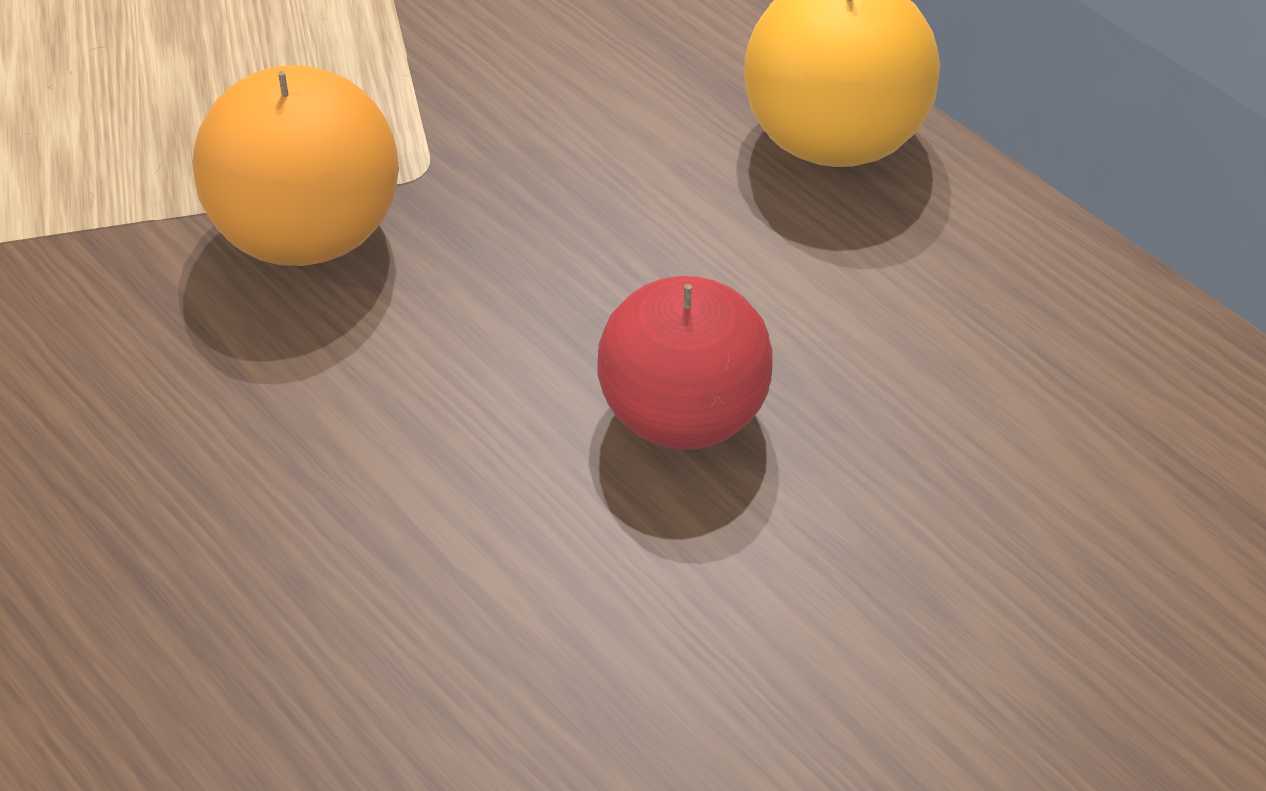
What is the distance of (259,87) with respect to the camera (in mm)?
750

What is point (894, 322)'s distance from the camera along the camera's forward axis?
771mm

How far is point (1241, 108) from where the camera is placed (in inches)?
45.40

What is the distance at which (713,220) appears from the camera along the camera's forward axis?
31.74 inches

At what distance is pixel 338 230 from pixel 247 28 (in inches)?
6.76

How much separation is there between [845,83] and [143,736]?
0.351m

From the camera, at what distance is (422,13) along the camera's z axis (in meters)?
0.889

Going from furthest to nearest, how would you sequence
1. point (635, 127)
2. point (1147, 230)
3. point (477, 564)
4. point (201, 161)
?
1. point (1147, 230)
2. point (635, 127)
3. point (201, 161)
4. point (477, 564)

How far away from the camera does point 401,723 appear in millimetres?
654

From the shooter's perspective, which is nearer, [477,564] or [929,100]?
[477,564]

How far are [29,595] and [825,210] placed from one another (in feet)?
1.106

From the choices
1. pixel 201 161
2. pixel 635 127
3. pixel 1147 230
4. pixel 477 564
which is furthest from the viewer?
pixel 1147 230

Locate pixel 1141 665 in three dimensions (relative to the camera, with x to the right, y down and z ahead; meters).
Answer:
(0.167, 0.089, 0.671)

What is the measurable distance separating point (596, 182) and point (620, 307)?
0.402 feet

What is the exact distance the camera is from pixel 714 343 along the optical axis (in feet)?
2.267

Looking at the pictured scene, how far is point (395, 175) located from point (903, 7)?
0.207m

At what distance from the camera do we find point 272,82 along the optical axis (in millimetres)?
752

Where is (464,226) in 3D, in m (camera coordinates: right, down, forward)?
(-0.066, -0.066, 0.803)

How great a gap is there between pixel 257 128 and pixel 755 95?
0.640ft

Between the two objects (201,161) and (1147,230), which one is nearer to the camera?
(201,161)

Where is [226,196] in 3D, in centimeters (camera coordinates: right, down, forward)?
(-14.9, -7.3, 74.4)

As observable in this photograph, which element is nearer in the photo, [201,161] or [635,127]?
[201,161]

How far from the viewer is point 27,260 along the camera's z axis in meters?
0.789
